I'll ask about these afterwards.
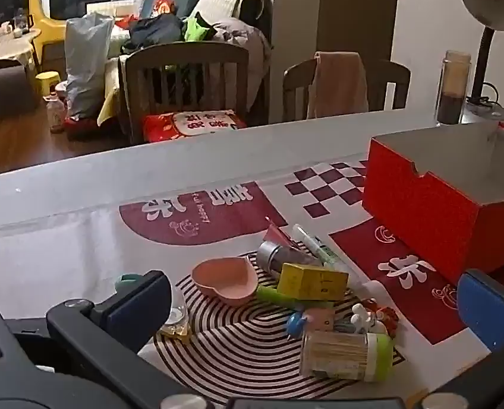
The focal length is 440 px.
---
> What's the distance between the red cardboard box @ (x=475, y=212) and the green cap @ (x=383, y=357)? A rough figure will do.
Estimated: 7 inches.
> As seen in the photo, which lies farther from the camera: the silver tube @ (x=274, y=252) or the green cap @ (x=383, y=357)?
My answer is the silver tube.
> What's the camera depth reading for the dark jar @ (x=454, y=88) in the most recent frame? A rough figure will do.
34 inches or so.
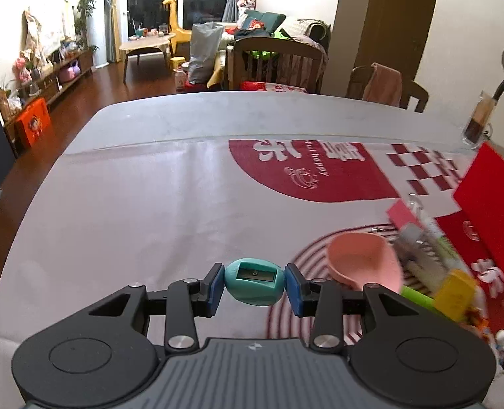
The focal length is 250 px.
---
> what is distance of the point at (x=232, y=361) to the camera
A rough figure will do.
2 inches.
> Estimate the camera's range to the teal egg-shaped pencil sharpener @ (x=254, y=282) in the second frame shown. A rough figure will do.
It's roughly 5 inches from the lens.
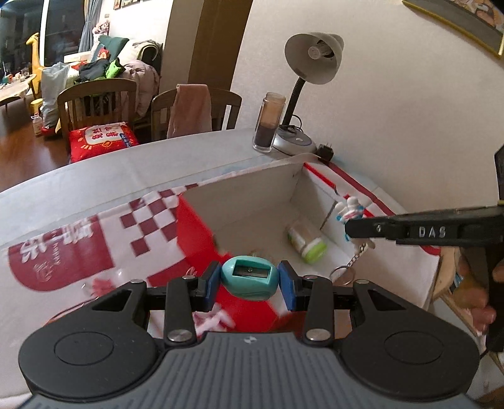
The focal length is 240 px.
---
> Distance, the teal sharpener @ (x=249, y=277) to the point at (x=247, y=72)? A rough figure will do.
It comes to 46 inches.
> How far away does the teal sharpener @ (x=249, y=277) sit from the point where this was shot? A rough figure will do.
5 inches from the camera.
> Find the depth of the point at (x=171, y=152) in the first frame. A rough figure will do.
31 inches.
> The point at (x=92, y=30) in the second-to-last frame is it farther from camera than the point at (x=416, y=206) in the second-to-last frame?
yes
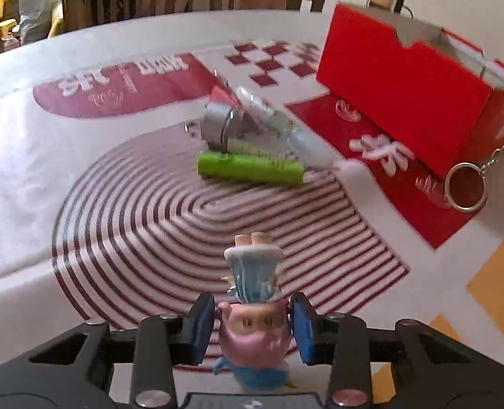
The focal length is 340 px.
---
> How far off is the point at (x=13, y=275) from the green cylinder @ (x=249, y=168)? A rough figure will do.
It's about 7 inches.
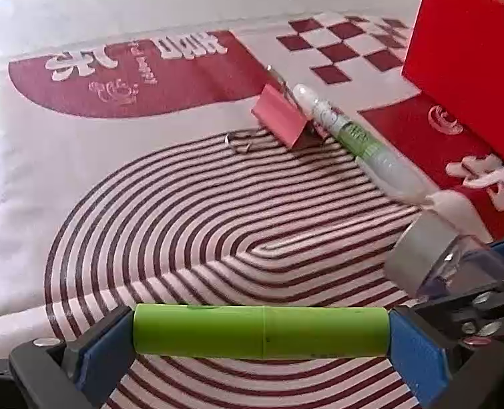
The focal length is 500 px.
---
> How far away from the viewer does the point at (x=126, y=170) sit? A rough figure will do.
12 inches or so.
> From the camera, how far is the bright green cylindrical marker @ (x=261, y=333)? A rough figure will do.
It's roughly 6 inches from the lens.
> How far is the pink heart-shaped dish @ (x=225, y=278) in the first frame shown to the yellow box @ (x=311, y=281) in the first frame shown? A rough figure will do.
I get 5 inches.
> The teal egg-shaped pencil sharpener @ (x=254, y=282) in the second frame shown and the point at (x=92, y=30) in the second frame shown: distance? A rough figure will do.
Approximately 186 inches.
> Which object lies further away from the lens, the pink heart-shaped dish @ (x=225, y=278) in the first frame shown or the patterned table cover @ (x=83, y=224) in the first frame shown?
the patterned table cover
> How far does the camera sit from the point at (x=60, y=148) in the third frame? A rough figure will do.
63 inches, roughly.
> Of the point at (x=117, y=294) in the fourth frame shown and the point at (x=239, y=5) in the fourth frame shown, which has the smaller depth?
The point at (x=117, y=294) in the fourth frame shown, it seems.
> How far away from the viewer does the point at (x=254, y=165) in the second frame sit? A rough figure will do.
The point at (x=254, y=165) in the second frame sits about 12 inches away.
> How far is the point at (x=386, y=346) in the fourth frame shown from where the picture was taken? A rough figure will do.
It's roughly 3 inches from the lens.
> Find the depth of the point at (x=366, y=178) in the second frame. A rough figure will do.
Around 12 inches.
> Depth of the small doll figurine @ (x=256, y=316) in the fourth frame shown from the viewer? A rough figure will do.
Depth: 5 inches.
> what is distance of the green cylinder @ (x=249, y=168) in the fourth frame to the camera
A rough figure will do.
10 inches from the camera.
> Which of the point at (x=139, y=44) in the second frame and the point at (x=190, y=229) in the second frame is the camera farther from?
I'd go with the point at (x=139, y=44) in the second frame.
